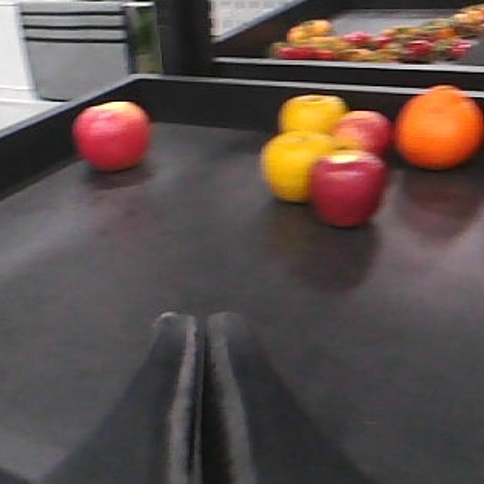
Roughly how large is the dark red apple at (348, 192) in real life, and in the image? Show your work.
True size ≈ 7.6 cm
Edges: (348, 151), (348, 225)
Apparent size = 225 - 151 = 74 px
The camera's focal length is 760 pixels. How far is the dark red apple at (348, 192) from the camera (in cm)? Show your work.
Distance from the camera = focal length × true size / apparent size = 760 × 7.6 / 74 = 78.1 cm
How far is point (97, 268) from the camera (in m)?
0.75
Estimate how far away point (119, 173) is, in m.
0.99
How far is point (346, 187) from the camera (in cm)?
75.3
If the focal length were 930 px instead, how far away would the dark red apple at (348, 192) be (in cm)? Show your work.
Distance from the camera = focal length × true size / apparent size = 930 × 7.6 / 74 = 95.5 cm
